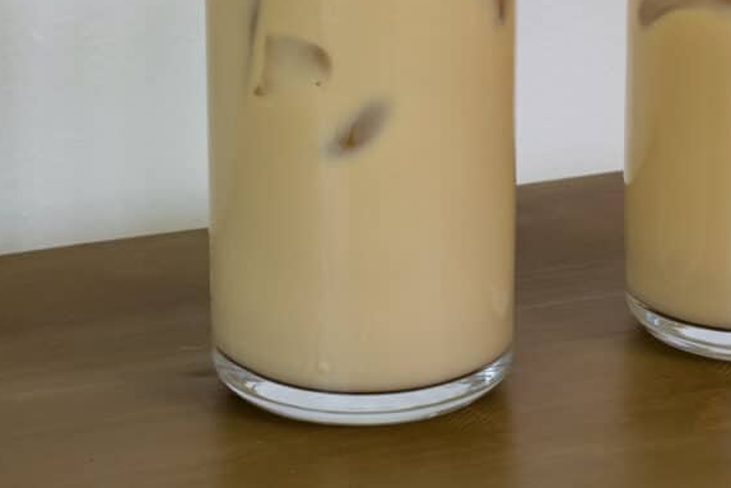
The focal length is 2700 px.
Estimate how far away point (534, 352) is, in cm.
64.4
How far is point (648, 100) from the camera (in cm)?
63.9
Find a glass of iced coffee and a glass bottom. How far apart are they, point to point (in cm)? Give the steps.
Glass of iced coffee: at (361, 73), depth ≈ 57.8 cm
Glass bottom: at (361, 401), depth ≈ 59.8 cm
Gap in the image plane ≈ 7.3 cm
Depth gap = 59.8 - 57.8 = 2.0 cm
Total distance = √(gap in the image plane² + depth gap²) = √(7.3² + 2.0²) = 7.6 cm
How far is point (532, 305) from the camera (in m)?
0.672
